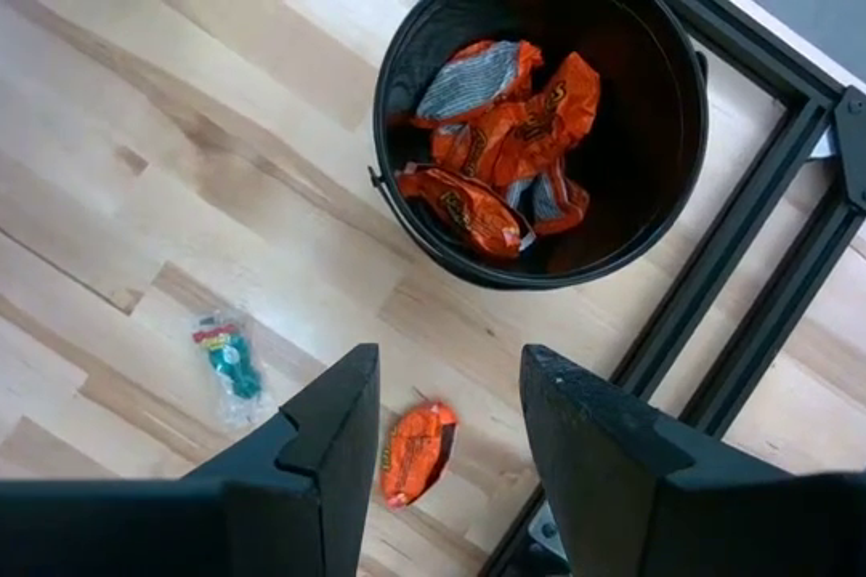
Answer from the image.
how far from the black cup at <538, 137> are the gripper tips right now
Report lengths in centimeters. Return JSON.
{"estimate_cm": 21}
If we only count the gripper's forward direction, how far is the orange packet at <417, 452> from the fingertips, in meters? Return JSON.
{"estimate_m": 0.17}
